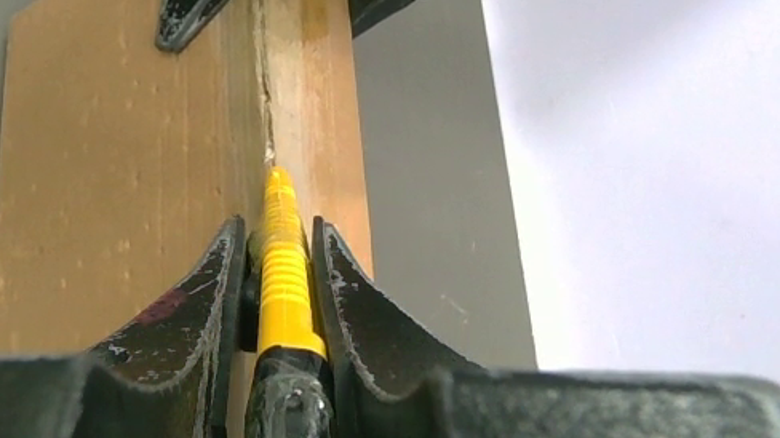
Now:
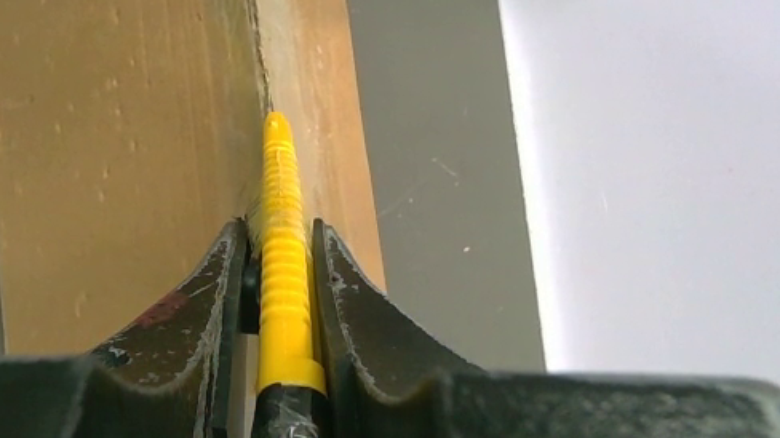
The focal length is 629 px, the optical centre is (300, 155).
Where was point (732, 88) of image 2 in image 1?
[739, 237]
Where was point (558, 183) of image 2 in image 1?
[567, 323]
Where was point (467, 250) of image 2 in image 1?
hidden
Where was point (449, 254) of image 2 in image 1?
hidden
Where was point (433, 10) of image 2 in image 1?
[442, 147]
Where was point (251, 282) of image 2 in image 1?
on the gripper
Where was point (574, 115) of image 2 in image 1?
[581, 255]
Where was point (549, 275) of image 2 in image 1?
hidden
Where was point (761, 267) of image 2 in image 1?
out of view
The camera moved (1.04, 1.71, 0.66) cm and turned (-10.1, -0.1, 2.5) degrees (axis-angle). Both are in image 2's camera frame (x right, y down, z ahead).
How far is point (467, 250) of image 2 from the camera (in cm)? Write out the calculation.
Match in image 1: hidden, so can't triangulate
Depth by eye ≈ 59.1 cm
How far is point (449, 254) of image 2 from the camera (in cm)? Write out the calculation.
Match in image 1: hidden, so can't triangulate
Depth by eye ≈ 57.3 cm
